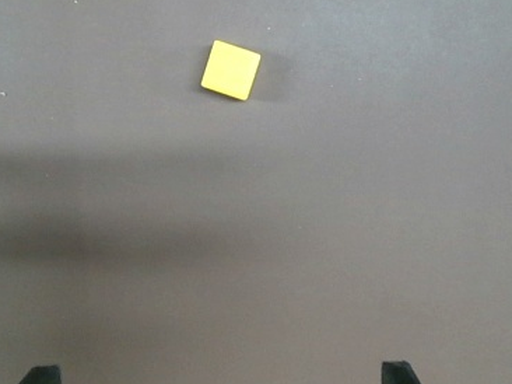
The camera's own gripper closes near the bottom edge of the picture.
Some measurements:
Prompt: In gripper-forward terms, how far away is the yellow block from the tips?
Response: Approximately 42.9 cm.

